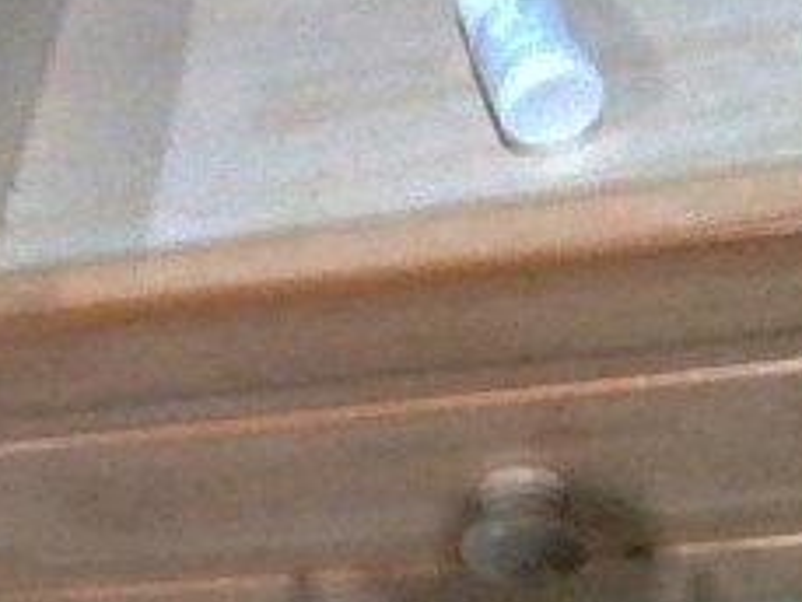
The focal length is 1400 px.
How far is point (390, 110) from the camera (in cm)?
42.2
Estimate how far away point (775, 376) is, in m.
0.26
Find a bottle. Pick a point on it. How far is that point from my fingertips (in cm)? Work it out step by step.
Where the fingertips would meet: at (471, 552), depth: about 10.2 cm
Bottle: at (530, 50), depth: about 38.0 cm
Ahead = object depth - fingertip depth = 38.0 - 10.2 = 27.8 cm
Right of the fingertips: about 4.0 cm
Down from the fingertips: about -7.8 cm
Distance = sqrt(ahead^2 + right^2 + down^2) = sqrt(27.8^2 + 4.0^2 + (-7.8)^2) = 29.1 cm
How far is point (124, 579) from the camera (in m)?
0.34
